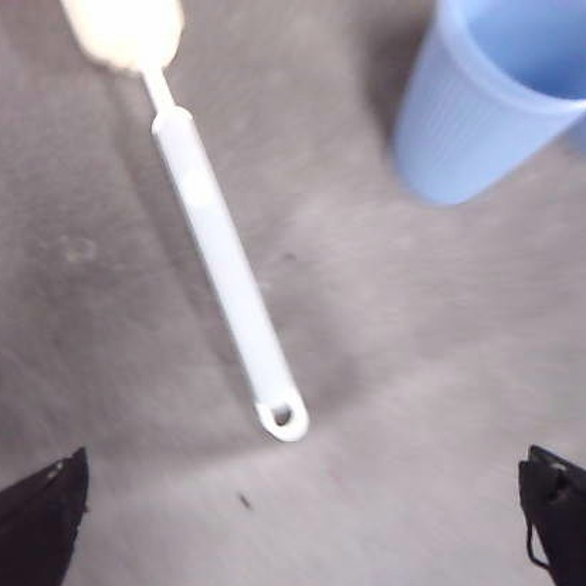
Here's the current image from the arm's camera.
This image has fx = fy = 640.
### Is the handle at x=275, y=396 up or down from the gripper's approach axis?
down

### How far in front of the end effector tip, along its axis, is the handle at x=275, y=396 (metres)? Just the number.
0.151

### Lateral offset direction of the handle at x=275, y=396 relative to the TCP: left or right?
left

